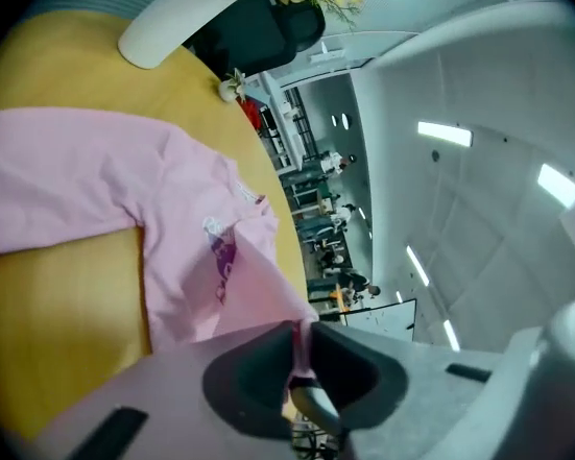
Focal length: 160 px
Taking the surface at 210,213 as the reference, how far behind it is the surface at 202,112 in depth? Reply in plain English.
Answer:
My estimate is 3.9 cm.
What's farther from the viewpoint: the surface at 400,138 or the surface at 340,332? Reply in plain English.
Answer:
The surface at 400,138 is further.
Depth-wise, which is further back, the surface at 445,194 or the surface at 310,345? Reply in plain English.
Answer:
It would be the surface at 445,194.
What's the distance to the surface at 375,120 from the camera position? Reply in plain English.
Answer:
274.4 cm or so.
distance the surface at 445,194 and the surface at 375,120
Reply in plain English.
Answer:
It comes to 221.7 cm.
